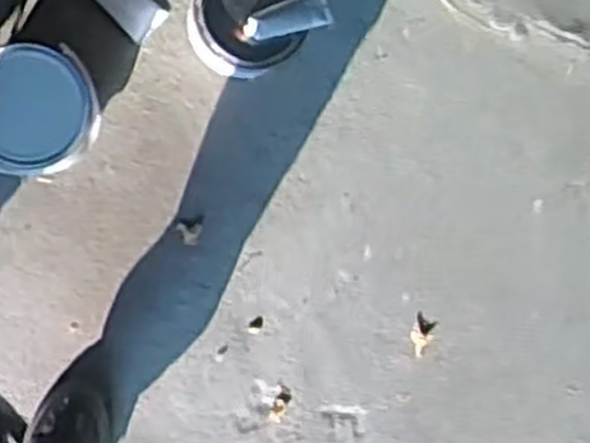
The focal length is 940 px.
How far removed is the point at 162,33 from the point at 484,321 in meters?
0.59

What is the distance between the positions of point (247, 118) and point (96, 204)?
0.757ft

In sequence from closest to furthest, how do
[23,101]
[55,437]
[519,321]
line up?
[23,101] < [55,437] < [519,321]

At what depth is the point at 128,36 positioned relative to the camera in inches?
47.57

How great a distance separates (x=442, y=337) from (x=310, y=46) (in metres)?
0.44

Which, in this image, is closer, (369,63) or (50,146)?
(50,146)

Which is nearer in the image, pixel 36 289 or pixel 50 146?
pixel 50 146

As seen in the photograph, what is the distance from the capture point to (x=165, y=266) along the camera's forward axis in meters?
1.26

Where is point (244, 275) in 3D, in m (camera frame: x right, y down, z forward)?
(-0.070, 0.073, 1.288)

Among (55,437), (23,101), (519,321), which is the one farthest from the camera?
(519,321)

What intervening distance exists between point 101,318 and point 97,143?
234 mm

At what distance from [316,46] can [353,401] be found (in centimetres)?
49.5

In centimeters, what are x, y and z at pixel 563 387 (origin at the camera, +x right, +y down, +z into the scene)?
(37.3, 23.1, 134.0)

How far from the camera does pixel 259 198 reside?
4.204ft

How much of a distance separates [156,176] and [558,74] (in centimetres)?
55.8

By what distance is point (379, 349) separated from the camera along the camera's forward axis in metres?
1.33

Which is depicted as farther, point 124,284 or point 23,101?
point 124,284

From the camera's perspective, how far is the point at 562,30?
1310mm

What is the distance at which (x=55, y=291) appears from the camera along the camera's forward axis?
4.037 feet

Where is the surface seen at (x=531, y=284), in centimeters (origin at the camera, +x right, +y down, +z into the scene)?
(32.7, 8.6, 132.5)

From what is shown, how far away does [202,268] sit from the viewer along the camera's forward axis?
127.2 centimetres

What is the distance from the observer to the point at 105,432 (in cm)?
123.5

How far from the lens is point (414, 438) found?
52.77 inches
